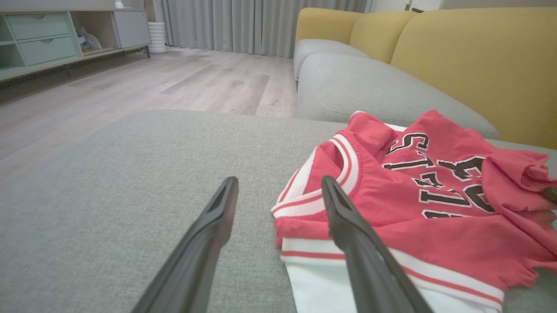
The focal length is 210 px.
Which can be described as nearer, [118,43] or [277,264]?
[277,264]

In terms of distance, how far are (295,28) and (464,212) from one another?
3613 millimetres

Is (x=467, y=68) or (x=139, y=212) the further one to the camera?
(x=467, y=68)

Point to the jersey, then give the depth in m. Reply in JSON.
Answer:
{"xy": [435, 208], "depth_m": 0.196}

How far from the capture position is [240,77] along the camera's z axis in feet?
6.87

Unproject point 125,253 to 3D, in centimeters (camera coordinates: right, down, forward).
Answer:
(-11.4, 6.6, 15.4)

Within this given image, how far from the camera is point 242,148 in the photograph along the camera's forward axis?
0.28 m

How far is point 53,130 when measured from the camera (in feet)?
3.27

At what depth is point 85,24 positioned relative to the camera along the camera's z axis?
1.87 m

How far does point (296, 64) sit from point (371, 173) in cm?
189.3

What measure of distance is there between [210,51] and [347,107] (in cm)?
339.0

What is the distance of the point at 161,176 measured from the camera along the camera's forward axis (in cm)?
22.7

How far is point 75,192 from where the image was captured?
203mm

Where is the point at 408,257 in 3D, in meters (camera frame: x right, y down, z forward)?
(0.096, 0.068, 0.154)

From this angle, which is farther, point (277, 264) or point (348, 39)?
point (348, 39)

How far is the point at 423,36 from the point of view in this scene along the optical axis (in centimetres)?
110.0

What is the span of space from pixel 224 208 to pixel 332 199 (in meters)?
0.04

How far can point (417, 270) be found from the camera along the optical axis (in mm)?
149
